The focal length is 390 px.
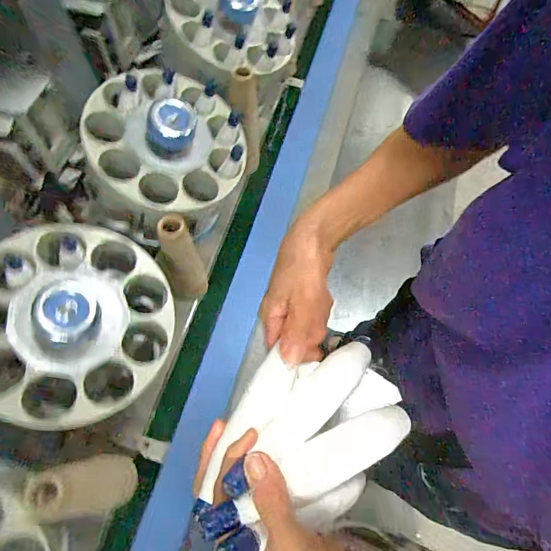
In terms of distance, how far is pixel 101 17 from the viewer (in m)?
0.708

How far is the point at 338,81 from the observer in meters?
1.679

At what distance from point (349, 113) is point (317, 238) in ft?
5.380

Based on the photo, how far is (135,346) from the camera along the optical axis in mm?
628

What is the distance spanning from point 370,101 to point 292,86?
2.076 ft

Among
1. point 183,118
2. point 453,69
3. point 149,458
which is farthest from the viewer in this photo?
point 149,458

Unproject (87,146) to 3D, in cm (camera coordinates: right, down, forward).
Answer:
(-26.2, -18.0, 54.2)

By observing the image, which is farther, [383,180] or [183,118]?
[183,118]

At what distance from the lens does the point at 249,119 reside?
2.642ft

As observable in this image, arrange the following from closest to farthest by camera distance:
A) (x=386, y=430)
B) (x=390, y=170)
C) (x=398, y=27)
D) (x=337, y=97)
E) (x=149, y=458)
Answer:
(x=386, y=430) < (x=390, y=170) < (x=149, y=458) < (x=337, y=97) < (x=398, y=27)

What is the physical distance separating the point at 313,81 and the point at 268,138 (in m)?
0.371

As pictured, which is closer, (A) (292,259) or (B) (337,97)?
(A) (292,259)

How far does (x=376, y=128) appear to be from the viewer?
74.93 inches

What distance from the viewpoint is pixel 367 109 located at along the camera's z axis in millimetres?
1845

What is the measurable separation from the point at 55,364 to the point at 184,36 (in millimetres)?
567

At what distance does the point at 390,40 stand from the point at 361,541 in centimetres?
211.7

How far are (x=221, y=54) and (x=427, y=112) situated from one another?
0.464 m

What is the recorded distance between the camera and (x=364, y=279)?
4.424 ft

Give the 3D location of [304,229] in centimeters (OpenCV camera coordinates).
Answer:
(2.7, -4.3, 35.6)

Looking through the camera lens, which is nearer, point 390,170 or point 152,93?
point 390,170

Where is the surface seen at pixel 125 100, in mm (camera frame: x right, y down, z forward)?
(-224, -261, 580)

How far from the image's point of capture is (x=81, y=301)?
1.482 ft

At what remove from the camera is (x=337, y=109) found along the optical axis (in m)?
1.711
